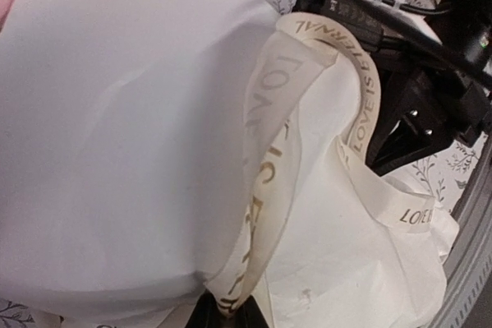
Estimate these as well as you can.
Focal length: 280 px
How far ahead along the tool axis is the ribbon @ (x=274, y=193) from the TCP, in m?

about 0.015 m

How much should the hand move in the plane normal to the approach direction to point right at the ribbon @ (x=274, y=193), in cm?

1.5 cm right, 4.0 cm up

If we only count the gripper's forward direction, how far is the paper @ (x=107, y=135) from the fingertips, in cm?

about 6.0 cm

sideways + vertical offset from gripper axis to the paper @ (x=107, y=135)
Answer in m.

0.059 m left, 0.044 m up

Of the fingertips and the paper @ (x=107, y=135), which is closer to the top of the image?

the paper @ (x=107, y=135)

